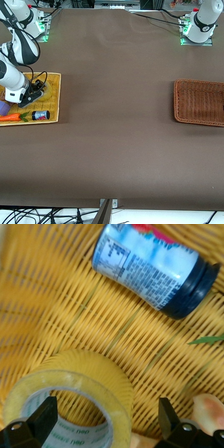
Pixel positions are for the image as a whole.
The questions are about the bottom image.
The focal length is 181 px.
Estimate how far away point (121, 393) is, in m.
0.151
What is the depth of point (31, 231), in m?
0.122
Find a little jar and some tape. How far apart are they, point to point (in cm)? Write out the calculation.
Little jar: at (155, 273), depth ≈ 11.6 cm
Tape: at (71, 399), depth ≈ 20.2 cm
Offset in the image plane ≈ 13.6 cm
Depth offset = 20.2 − 11.6 = 8.6 cm
Straight-line distance = √(offset in the image plane² + depth offset²) = √(13.6² + 8.6²) = 16.1 cm
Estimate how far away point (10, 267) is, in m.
0.127
